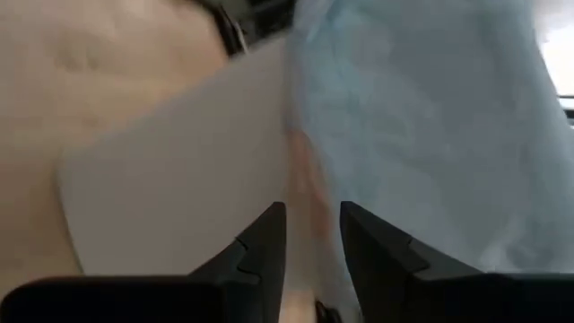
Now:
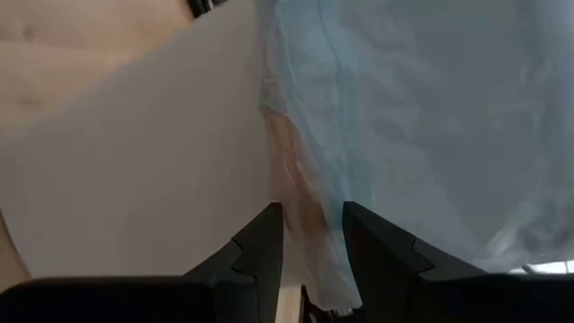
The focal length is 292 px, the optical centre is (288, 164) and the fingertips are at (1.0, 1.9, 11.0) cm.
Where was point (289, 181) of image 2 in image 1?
[304, 191]
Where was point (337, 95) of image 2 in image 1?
[348, 119]
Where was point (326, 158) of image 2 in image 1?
[336, 171]
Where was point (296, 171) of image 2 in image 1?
[310, 182]
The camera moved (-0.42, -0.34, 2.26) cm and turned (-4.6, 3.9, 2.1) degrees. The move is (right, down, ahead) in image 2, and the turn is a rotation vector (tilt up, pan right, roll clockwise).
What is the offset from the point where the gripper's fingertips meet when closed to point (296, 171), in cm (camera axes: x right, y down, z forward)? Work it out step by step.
In image 1: (310, 182)
Lens distortion: small, but the parallax is too slight for a reliable depth
Depth ≈ 10.3 cm
Right of the camera = (x − centre x) × depth ÷ focal length = (296 − 288) × 10.3 ÷ 292 = 0.3 cm
Down from the camera = (y − centre y) × depth ÷ focal length = (171 − 164) × 10.3 ÷ 292 = 0.2 cm
From the fingertips = (right, down, depth) − fingertips = (0.3, 0.2, 10.3) − (1.0, 1.9, 11.0) = (-0.7, -1.7, -0.7) cm
Between the fingers? maybe
